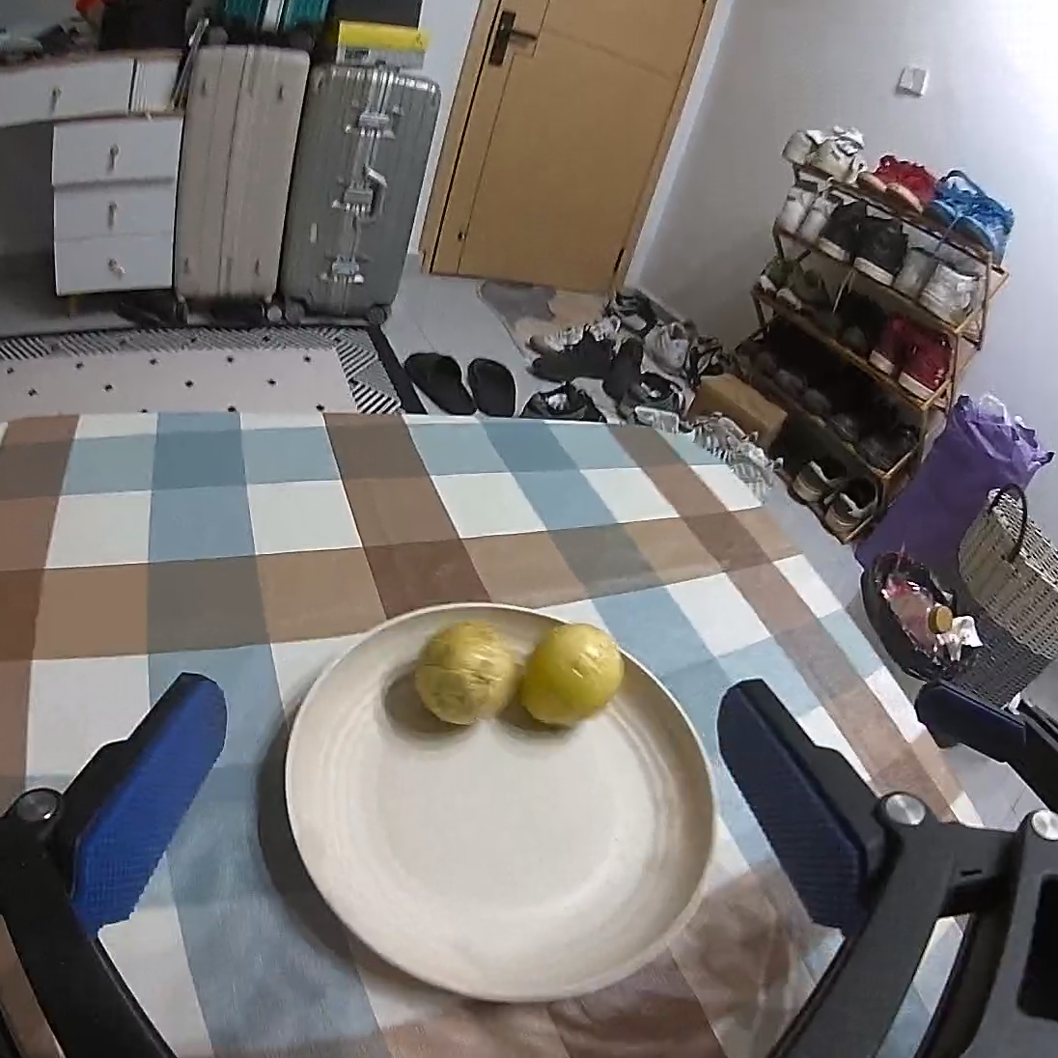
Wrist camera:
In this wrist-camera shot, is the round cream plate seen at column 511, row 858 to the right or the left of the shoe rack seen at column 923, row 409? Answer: left
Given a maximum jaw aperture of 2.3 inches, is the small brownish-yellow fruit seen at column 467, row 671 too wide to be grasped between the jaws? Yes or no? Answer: no
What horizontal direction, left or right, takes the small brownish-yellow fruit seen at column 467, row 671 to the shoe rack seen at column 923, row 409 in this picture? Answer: right
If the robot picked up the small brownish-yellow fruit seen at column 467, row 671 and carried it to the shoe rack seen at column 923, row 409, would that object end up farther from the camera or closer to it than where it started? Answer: farther
